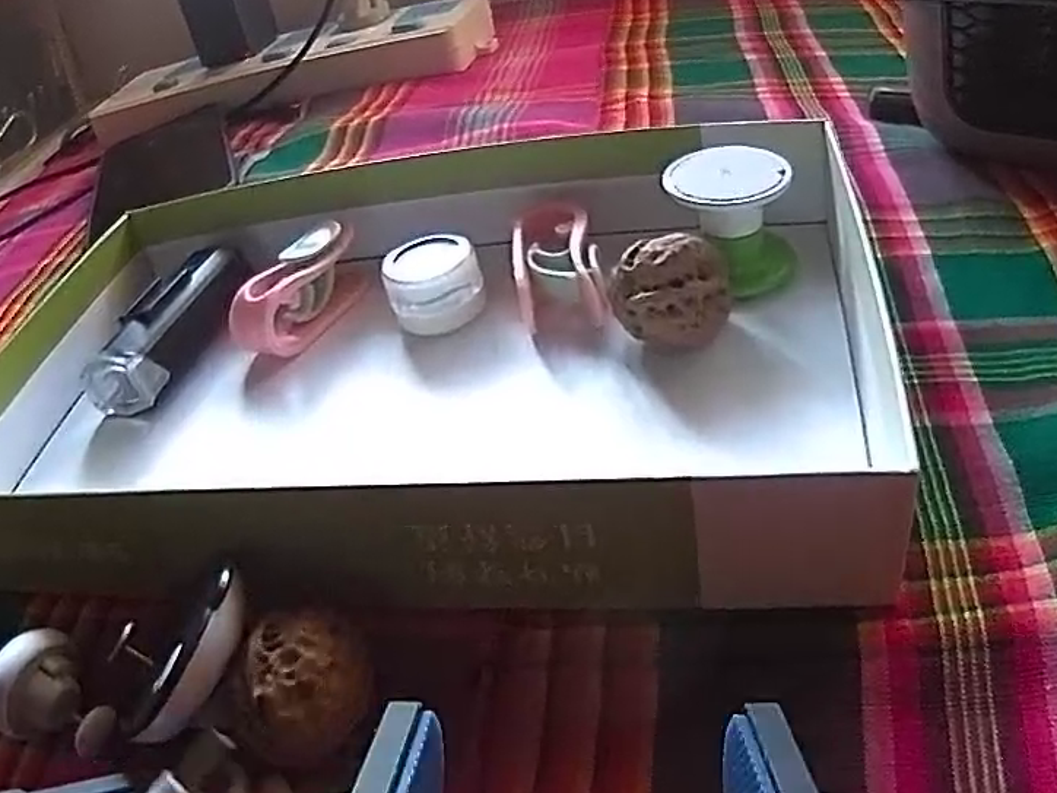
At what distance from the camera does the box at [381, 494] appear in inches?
6.1 in.
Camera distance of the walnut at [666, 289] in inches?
8.1 in.
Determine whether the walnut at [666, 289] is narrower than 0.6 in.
No.
